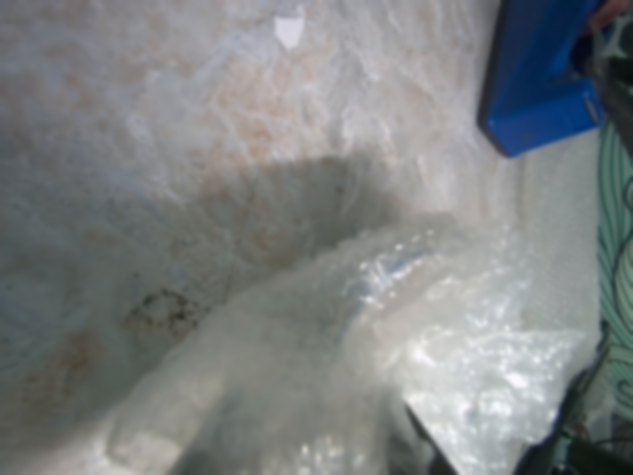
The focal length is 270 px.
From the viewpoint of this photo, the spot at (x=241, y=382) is 0.082 m away.
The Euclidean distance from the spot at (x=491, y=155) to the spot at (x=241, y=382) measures 0.278 m.
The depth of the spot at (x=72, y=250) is 0.091 m.
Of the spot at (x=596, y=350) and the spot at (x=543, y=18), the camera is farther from the spot at (x=596, y=350).
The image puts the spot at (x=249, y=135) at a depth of 0.126 m.
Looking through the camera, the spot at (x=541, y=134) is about 0.233 m away.
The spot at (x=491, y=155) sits 0.254 m from the camera.
